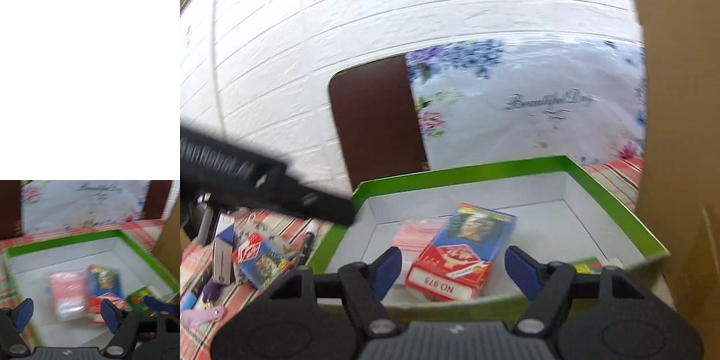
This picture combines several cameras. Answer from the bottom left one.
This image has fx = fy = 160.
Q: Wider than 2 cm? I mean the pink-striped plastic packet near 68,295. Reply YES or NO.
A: YES
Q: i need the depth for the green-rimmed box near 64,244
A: The green-rimmed box near 64,244 sits about 32.3 cm away.
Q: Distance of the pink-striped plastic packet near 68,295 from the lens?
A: Roughly 25.4 cm.
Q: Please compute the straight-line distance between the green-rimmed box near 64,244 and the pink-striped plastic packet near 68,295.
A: That's roughly 11.3 cm.
